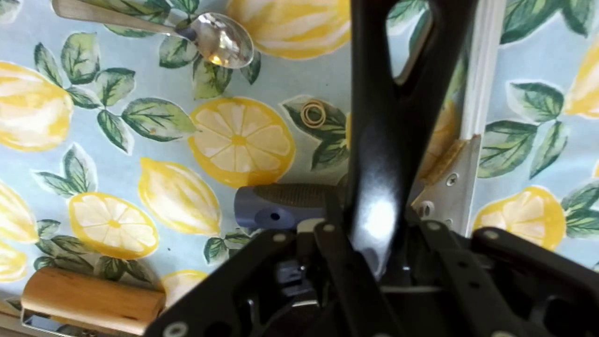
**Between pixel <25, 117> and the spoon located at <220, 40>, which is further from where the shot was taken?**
Pixel <25, 117>.

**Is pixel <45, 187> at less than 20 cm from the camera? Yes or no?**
No.

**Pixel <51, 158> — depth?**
26 cm.

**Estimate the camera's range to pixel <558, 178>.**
24 cm.

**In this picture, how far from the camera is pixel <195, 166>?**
26 cm.

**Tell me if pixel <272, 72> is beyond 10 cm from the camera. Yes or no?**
Yes.

